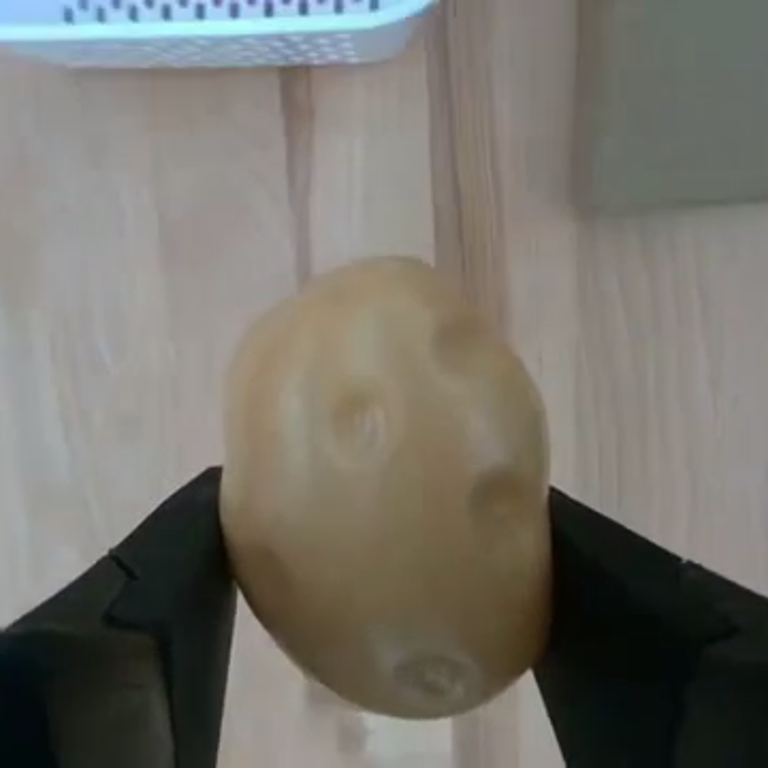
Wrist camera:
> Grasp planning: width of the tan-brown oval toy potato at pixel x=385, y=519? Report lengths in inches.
1.6 inches
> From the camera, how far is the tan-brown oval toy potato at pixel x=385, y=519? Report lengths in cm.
7.9 centimetres
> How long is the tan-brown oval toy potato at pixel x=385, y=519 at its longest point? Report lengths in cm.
5.7 centimetres
